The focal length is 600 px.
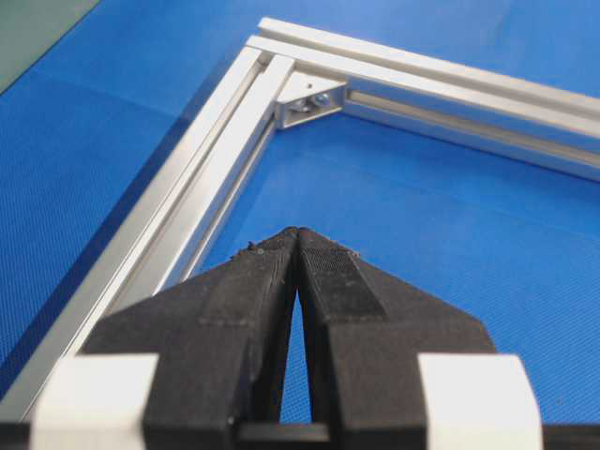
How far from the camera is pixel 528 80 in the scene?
13.89 inches

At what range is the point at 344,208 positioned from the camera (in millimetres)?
284

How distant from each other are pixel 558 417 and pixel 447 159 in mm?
136

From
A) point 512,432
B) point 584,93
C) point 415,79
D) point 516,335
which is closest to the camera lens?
point 512,432

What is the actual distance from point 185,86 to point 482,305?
0.197 meters

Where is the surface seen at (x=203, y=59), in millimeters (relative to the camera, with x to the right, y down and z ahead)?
(-50, -95, 351)

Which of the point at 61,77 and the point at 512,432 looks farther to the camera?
the point at 61,77

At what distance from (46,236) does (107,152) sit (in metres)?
0.056

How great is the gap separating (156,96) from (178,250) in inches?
5.15

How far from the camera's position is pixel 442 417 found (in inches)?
2.44

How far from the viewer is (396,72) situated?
11.93 inches

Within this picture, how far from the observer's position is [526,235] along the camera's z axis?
0.912ft

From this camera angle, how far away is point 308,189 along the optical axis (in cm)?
29.0

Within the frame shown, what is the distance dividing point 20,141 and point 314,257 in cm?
23.6

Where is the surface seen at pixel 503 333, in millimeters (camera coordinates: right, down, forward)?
(88, 46, 245)

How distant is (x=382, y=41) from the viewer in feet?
1.212

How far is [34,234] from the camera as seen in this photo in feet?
0.877

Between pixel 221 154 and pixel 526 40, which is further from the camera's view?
pixel 526 40

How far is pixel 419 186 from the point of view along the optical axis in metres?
0.295

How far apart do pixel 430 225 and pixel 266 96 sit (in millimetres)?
100

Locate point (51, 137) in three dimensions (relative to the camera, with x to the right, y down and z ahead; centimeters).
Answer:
(-12.3, -4.3, 30.6)

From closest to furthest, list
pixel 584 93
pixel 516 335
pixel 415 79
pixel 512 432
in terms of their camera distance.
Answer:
pixel 512 432 → pixel 516 335 → pixel 415 79 → pixel 584 93

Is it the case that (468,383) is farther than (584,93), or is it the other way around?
(584,93)
